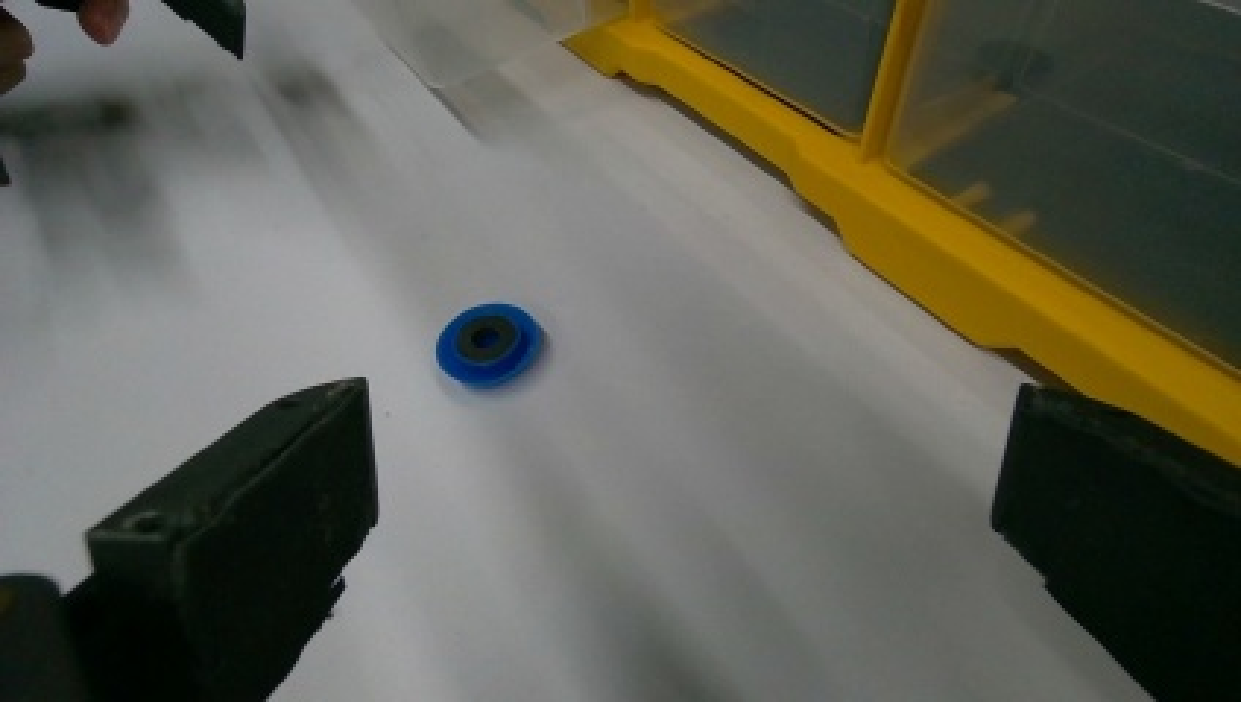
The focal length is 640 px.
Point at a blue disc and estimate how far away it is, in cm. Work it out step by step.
Pixel: (490, 343)
Edge pixels: (437, 346), (540, 346)
Size in the image = 540 - 437 = 103 px
True size ~ 3.0 cm
Distance = focal length * true size / size in the image = 640 * 3.0 / 103 = 18.6 cm
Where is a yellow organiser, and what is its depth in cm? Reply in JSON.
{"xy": [1005, 133], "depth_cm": 16.0}
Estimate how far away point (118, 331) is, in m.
0.208
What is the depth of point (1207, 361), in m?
0.141
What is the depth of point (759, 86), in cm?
22.2
